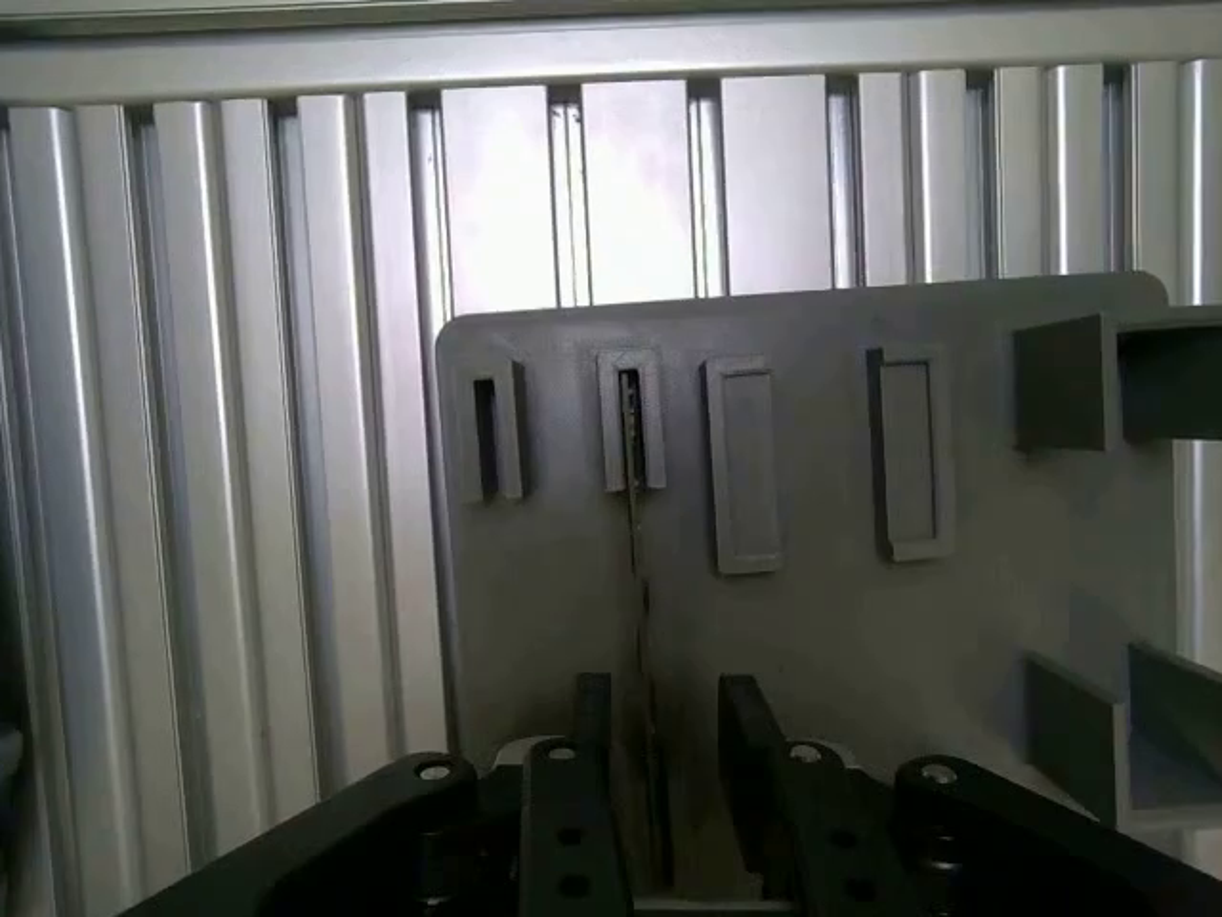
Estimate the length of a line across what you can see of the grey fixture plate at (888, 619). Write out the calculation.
Actual span ≈ 20.8 cm
Edges: (452, 583), (1173, 538)
Span in the image = √((1173 - 452)² + (583 - 538)²) = 722 px
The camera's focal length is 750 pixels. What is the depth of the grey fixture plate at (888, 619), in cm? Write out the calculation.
Depth = focal length × actual span / span in the image = 750 × 20.8 / 722 = 21.6 cm
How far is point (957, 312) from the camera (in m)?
0.210
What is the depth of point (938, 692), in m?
0.215
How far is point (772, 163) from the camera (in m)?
0.214
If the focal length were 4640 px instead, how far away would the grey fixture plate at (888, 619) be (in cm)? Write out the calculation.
Depth = focal length × actual span / span in the image = 4640 × 20.8 / 722 = 133.7 cm
